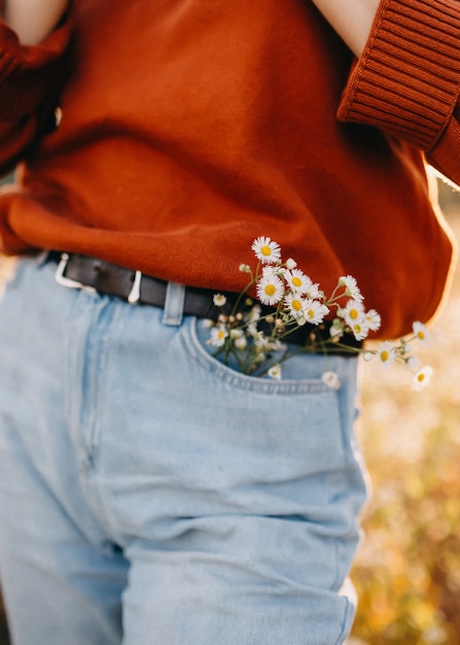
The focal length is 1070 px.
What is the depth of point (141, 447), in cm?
103.9
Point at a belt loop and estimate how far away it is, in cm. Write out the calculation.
Location: (174, 304)
Edges: (172, 325), (176, 282)
Apparent span = √((176 - 172)² + (325 - 282)²) = 43 px
Physical span ≈ 4.1 cm
Depth = focal length · physical span / apparent span = 1070 · 4.1 / 43 = 102.0 cm
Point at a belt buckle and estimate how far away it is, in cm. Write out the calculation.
Location: (69, 280)
Edges: (58, 265), (92, 293)
Apparent span = √((92 - 58)² + (293 - 265)²) = 44 px
Physical span ≈ 4.6 cm
Depth = focal length · physical span / apparent span = 1070 · 4.6 / 44 = 111.9 cm
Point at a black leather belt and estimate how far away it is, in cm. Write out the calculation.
Location: (156, 295)
Edges: (48, 258), (360, 344)
Apparent span = √((360 - 48)² + (344 - 258)²) = 324 px
Physical span ≈ 32.2 cm
Depth = focal length · physical span / apparent span = 1070 · 32.2 / 324 = 106.3 cm
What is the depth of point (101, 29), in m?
1.136
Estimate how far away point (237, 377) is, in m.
1.023
